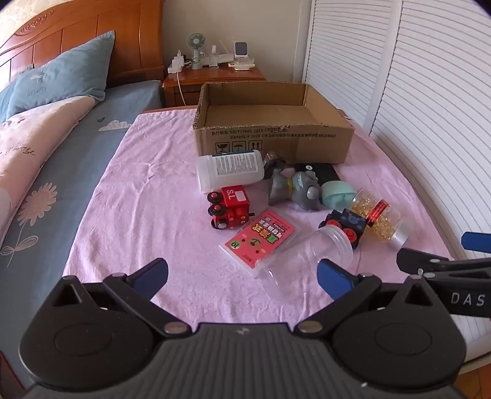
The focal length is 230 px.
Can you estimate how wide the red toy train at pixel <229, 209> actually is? Around 5.0 cm across.
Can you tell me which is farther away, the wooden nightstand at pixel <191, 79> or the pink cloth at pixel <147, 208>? The wooden nightstand is deeper.
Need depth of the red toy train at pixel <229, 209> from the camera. It's 27.1 cm away.
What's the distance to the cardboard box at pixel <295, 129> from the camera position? It's 31.5 cm away.
